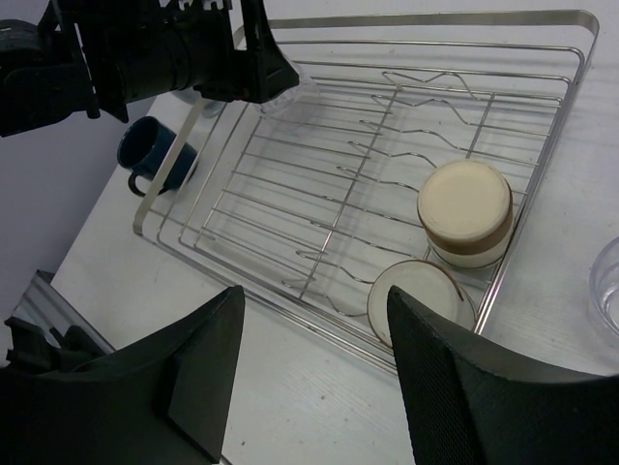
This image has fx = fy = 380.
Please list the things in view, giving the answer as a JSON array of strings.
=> ["metal wire rack", "dark blue mug", "round cream-and-brown items", "clear container", "black robotic device", "dark gripper fingers", "white surface"]
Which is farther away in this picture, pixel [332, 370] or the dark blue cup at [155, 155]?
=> dark blue cup at [155, 155]
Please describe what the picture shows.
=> The picture shows a metal wire rack on a white surface holding round cream-and-brown items, with drinkware nearby, a black robotic device at the upper left and dark gripper fingers in the foreground.
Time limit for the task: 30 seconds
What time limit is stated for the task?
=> The stated time limit for the task is 30 seconds.
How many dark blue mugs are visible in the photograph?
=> There is one dark blue mug visible.
